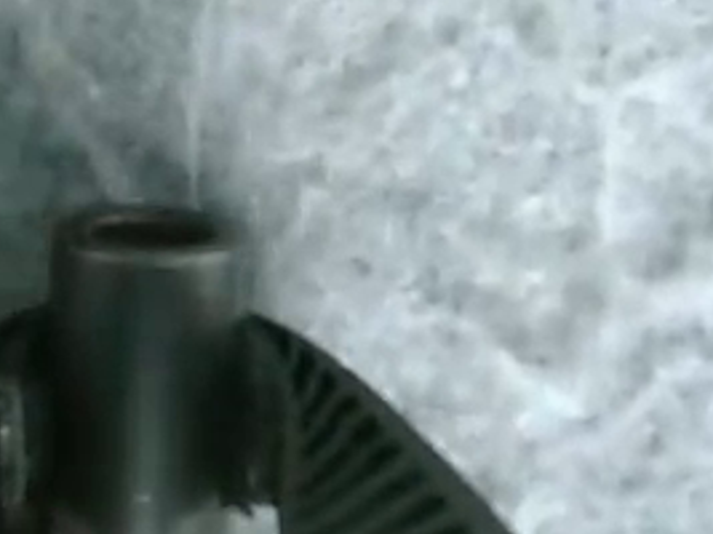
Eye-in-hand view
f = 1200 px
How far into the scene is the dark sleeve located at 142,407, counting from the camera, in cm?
The camera is 10.4 cm from the dark sleeve located at 142,407.
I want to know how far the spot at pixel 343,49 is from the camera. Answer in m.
0.121 m.
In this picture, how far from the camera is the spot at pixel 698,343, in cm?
Around 13.0 cm.
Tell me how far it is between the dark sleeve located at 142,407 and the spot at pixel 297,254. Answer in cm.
approx 2.6 cm
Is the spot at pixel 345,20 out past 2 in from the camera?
Yes
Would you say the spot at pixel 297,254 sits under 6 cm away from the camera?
No
